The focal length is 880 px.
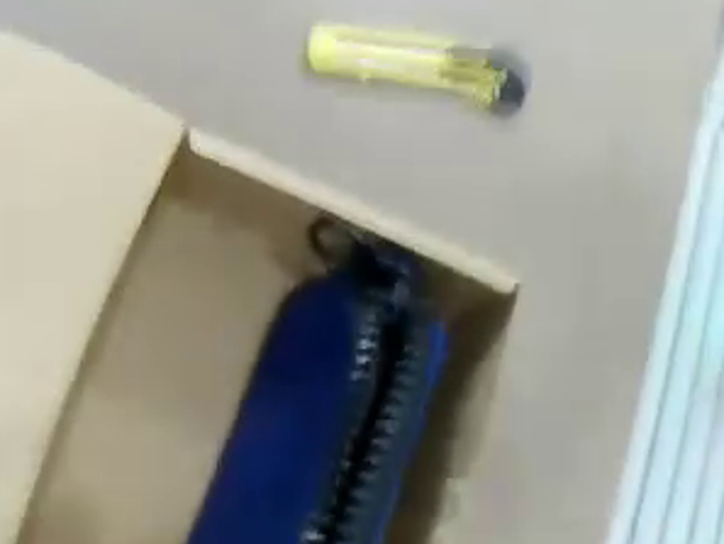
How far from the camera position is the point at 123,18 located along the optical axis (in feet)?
1.627

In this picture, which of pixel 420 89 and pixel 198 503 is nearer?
pixel 198 503

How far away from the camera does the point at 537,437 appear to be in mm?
517

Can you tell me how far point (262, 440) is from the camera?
42.1 cm

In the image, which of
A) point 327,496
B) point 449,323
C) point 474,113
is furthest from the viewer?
point 474,113

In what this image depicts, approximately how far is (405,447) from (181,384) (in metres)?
0.138

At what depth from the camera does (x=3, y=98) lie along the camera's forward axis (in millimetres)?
373

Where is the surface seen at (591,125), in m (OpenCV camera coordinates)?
(0.156, -0.103, 0.593)

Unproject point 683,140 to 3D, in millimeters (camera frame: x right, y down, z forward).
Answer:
(236, -101, 620)

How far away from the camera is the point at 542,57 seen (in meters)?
0.593

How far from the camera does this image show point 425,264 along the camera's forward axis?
0.421 m

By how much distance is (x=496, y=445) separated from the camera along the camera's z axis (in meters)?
0.506

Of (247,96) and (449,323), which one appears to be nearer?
(449,323)

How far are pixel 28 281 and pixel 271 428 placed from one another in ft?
0.450

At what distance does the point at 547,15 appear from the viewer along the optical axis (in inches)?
23.86

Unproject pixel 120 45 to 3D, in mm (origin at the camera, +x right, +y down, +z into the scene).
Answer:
(-142, -131, 491)

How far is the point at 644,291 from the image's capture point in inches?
22.47

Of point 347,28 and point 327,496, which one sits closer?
point 327,496

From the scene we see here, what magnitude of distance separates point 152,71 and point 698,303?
518 mm

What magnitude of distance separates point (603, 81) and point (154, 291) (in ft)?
1.143

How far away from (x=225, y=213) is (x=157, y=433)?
4.73 inches

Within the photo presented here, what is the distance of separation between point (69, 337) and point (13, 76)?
12.2 centimetres

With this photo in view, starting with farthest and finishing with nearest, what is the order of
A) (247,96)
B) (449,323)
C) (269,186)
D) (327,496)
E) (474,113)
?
(474,113)
(247,96)
(449,323)
(269,186)
(327,496)
